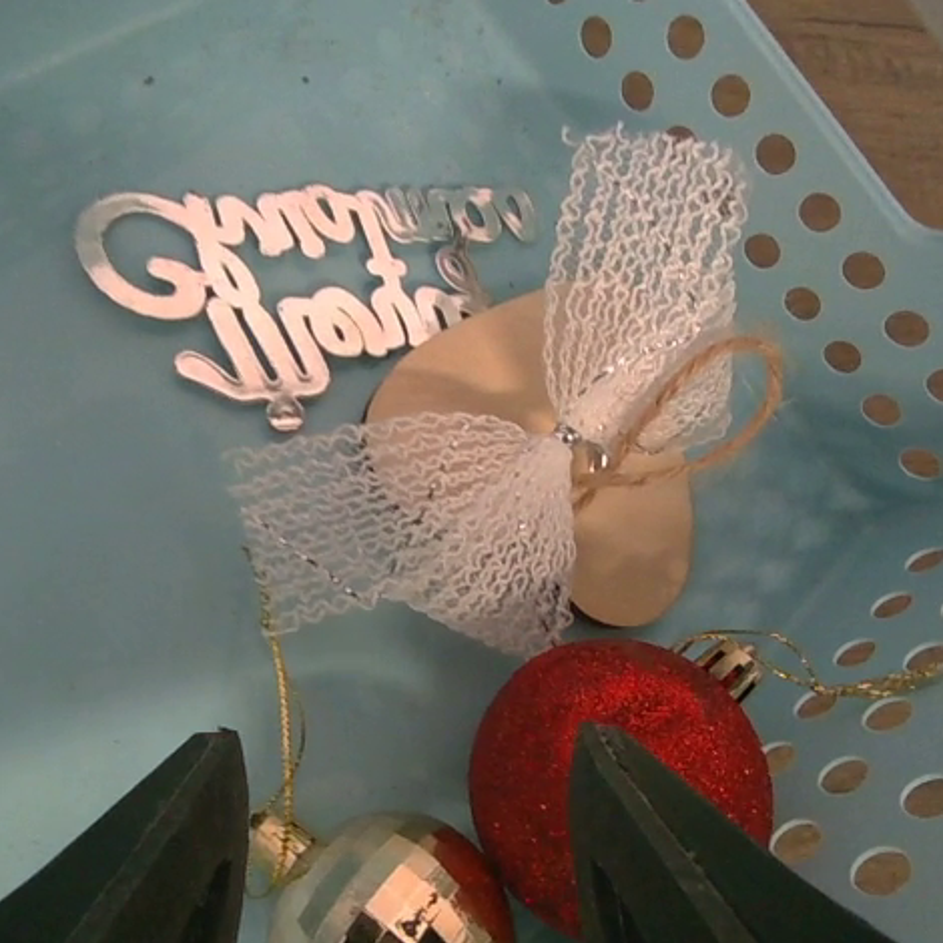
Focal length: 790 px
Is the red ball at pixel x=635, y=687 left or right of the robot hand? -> right
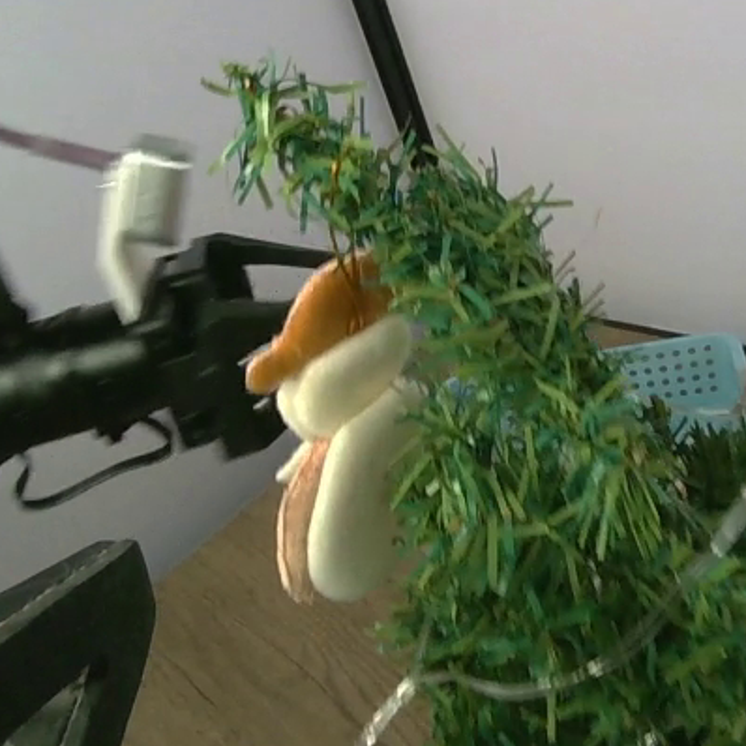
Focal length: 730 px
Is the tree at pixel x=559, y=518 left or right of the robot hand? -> right
